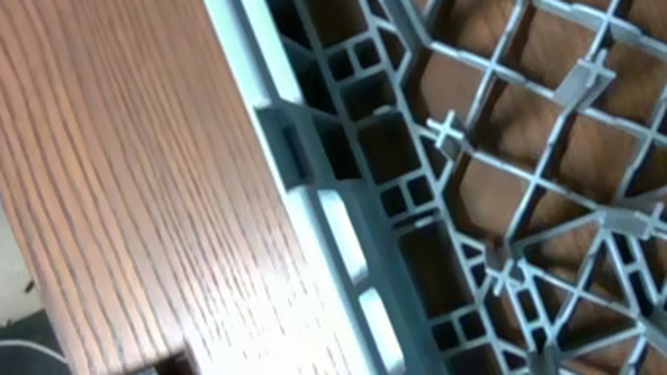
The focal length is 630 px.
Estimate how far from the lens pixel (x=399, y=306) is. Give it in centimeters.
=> Estimated at 26.9 cm.
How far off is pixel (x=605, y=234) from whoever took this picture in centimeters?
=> I'd estimate 27.3 cm.
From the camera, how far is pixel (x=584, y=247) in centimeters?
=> 28.0 cm, roughly.
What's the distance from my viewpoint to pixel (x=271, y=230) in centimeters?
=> Estimated at 33.1 cm.
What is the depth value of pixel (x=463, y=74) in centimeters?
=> Pixel (x=463, y=74) sits about 29.7 cm away.
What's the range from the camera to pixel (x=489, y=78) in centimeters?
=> I'd estimate 29.0 cm.
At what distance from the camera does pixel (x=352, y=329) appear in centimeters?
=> About 21.6 cm from the camera.
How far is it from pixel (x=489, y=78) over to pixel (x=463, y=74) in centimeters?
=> About 1.3 cm, straight-line.
